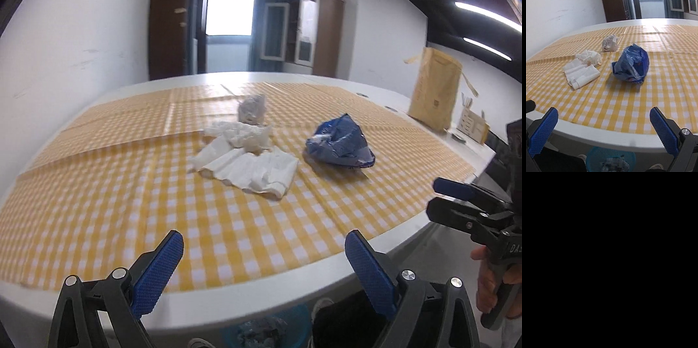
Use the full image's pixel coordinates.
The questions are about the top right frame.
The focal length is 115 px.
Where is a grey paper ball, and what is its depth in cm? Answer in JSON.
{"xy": [610, 43], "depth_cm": 38.7}
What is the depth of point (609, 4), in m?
2.10
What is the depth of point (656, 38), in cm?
44.5
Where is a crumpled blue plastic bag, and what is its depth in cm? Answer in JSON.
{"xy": [630, 67], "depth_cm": 20.3}
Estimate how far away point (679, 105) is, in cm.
15.9
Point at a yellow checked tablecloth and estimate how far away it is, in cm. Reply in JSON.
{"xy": [688, 89], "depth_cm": 17.8}
